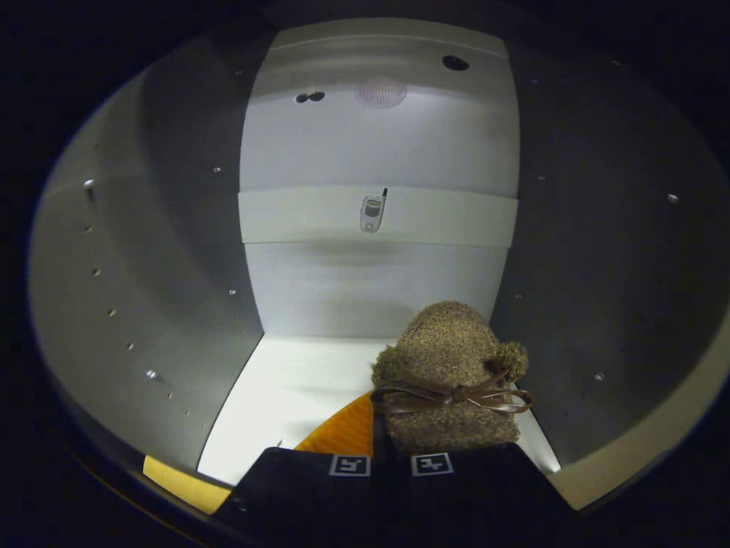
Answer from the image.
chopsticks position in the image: Not in this picture
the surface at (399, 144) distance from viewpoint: 24.6 centimetres
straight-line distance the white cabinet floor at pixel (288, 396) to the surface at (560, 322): 29.5 centimetres
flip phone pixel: (372, 213)
